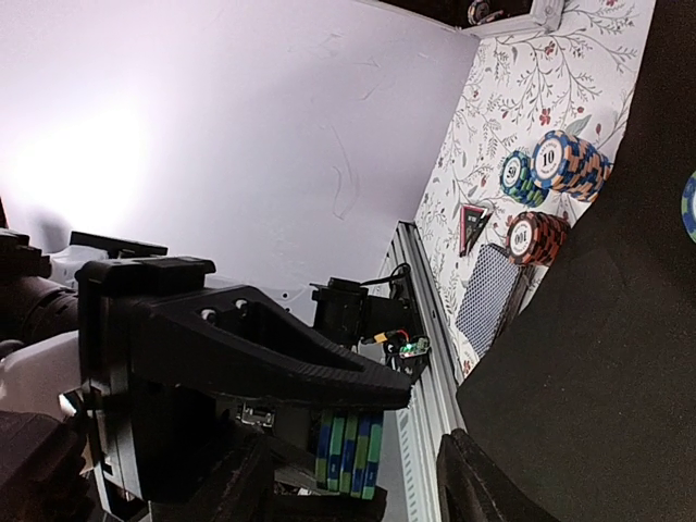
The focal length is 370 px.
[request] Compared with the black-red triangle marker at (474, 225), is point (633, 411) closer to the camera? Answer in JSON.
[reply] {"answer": true}
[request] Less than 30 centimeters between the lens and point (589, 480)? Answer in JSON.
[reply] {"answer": true}
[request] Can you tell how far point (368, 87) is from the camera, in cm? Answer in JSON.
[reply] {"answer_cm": 54.7}
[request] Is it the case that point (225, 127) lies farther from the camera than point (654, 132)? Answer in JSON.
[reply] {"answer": true}
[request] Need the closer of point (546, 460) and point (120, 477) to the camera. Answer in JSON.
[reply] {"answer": "point (120, 477)"}
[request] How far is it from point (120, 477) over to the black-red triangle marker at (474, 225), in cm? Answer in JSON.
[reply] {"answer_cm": 37.3}
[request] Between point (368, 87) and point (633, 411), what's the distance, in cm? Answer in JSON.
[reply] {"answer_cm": 54.9}
